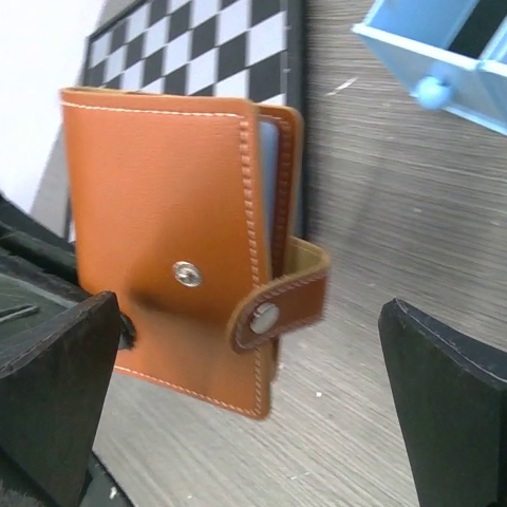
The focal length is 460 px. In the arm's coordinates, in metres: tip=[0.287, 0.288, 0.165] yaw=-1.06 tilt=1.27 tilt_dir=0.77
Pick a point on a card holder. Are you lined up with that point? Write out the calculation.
Card holder: at (217, 280)
Where the gripper would land, going straight down: (248, 306)
Gap right in the image ~ 0.002 m
Gap up in the image ~ 0.006 m
Image right, in the arm's axes = (cos(yaw), sin(yaw)) = (cos(-1.06), sin(-1.06)) = (0.489, -0.872)
Image up, in the arm's axes = (-sin(yaw), cos(yaw)) = (0.872, 0.489)
Move = gap right * image right + gap up * image up = 0.002 * (0.489, -0.872) + 0.006 * (0.872, 0.489) = (0.006, 0.001) m
Target = tip + move = (0.287, 0.288) + (0.006, 0.001) = (0.293, 0.289) m
Distance to move = sqrt(0.006**2 + 0.001**2) = 0.006 m
Lined up (within 0.02 m)? 0.006 < 0.02, so yes
